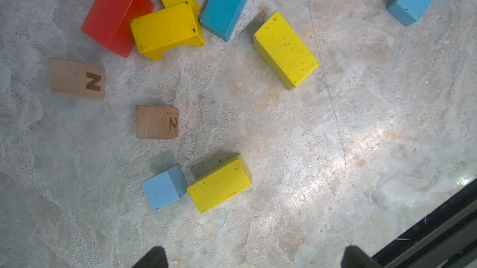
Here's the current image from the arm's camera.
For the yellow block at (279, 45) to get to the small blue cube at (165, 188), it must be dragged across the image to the left.
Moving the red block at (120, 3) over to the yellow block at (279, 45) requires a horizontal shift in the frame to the right.
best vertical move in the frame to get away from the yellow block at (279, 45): down
